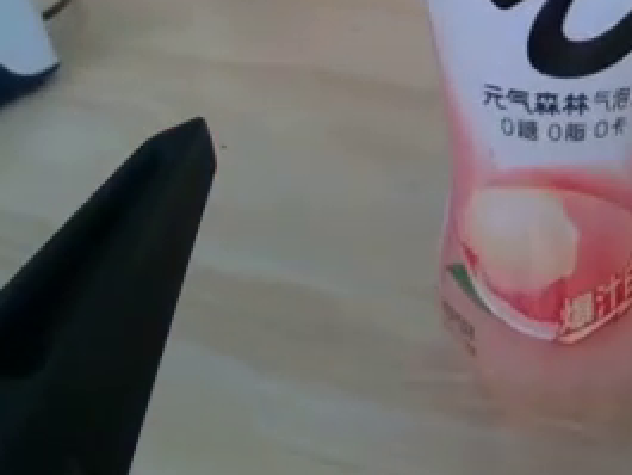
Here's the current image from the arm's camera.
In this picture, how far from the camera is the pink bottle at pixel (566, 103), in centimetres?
14.6 centimetres

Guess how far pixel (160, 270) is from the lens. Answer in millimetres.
104 millimetres

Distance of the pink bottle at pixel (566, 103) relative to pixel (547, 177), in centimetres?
2.1 centimetres

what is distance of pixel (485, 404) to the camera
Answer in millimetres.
233 millimetres

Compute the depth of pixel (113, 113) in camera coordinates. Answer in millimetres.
406 millimetres

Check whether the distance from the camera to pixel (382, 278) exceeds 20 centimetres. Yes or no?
Yes

